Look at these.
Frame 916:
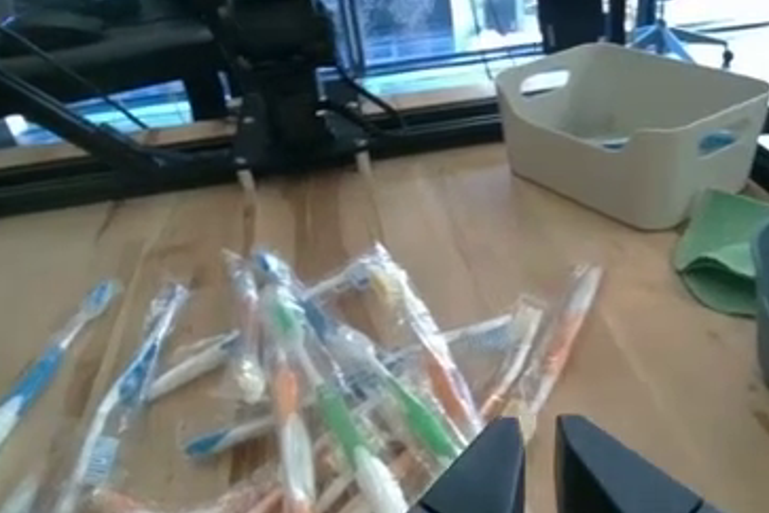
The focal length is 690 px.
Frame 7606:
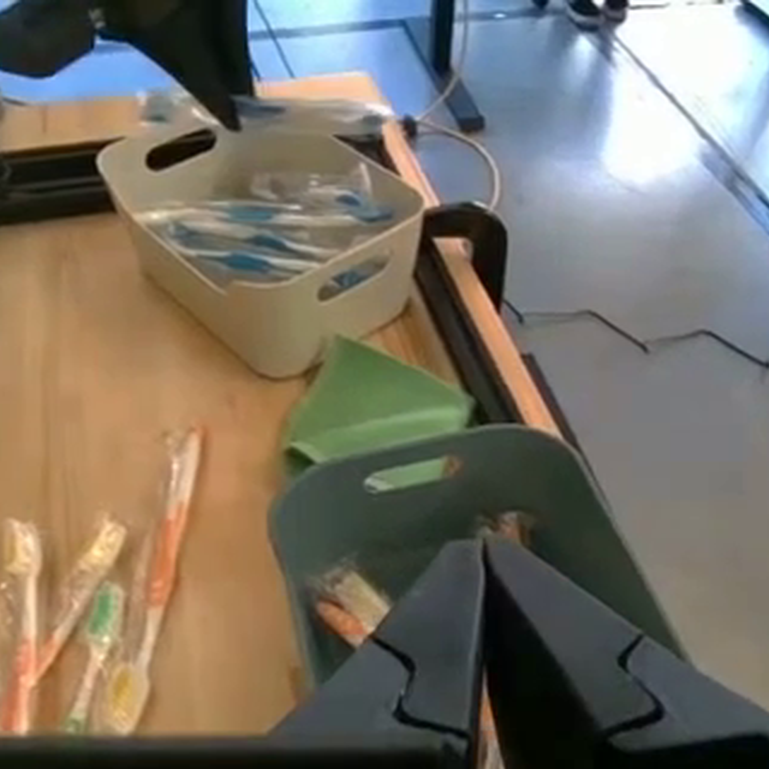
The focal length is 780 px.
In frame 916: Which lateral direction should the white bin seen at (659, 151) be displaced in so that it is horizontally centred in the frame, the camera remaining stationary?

left

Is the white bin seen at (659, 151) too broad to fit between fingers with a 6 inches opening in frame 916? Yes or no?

yes

